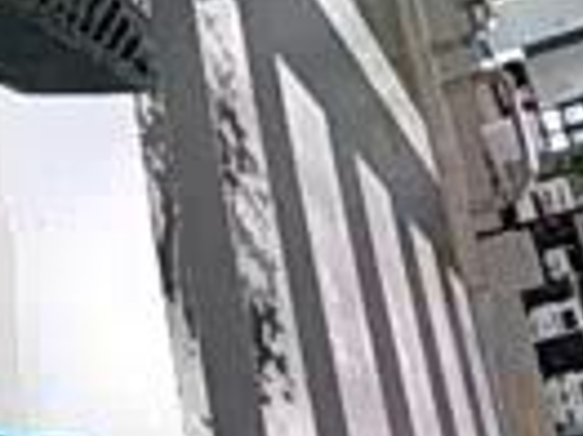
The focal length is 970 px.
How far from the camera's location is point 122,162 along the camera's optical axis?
2.301 ft

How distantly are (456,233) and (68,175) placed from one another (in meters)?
6.645

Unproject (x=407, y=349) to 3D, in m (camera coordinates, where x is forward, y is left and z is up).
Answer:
(4.605, -0.555, -0.628)

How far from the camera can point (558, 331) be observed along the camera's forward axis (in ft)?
25.027

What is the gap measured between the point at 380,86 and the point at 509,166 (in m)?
1.785

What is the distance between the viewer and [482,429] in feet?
19.135

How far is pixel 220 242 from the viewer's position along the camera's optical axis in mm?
2925

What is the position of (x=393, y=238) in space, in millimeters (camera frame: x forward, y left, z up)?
(5158, -550, -107)

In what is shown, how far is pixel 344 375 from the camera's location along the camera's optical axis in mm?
3584

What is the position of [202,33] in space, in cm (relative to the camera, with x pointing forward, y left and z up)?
(340.5, 26.9, 59.8)

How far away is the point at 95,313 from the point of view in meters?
0.600

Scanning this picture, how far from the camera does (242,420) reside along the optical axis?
264.1 cm

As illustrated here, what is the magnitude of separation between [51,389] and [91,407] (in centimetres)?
3.4

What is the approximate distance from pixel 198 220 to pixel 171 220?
156mm

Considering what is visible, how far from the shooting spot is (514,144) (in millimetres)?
7509

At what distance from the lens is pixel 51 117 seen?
2.086 feet
